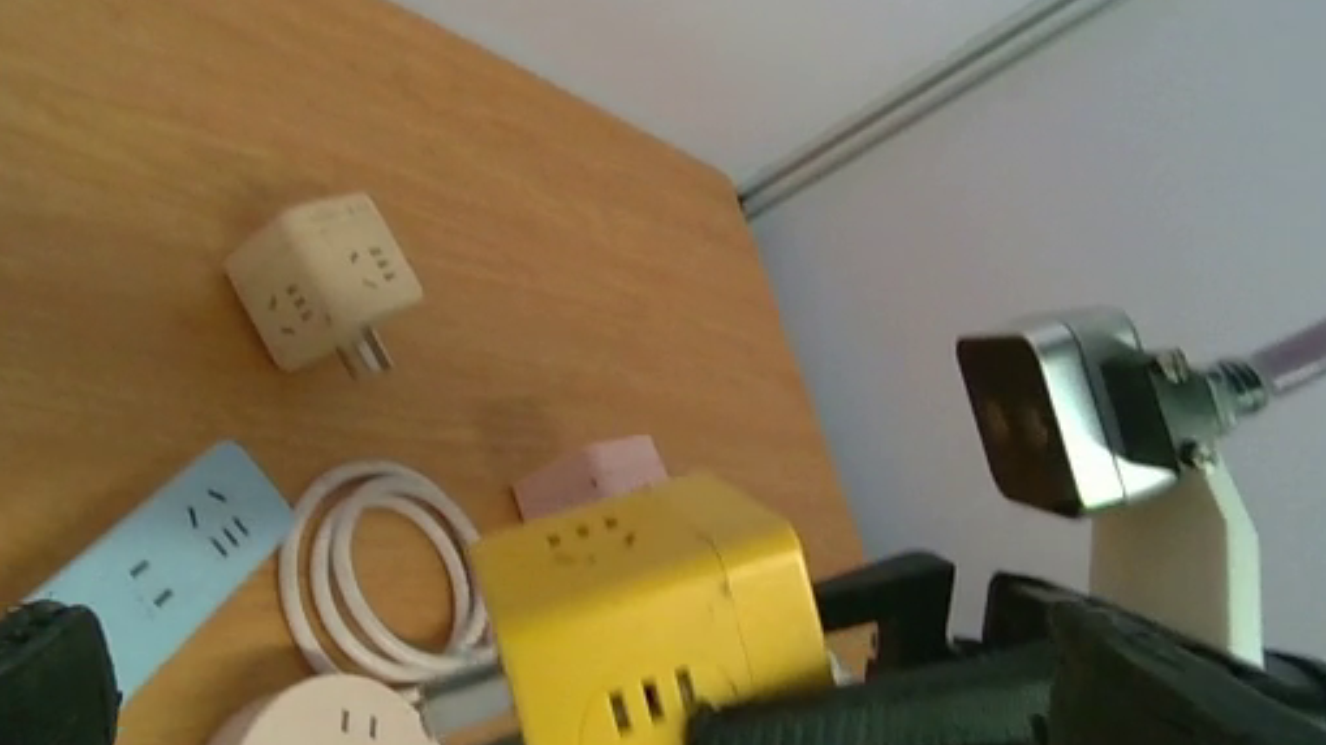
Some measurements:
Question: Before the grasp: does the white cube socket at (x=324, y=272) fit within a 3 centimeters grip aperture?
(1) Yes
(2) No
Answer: 2

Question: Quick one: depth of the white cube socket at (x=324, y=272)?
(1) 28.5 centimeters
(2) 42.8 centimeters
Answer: 2

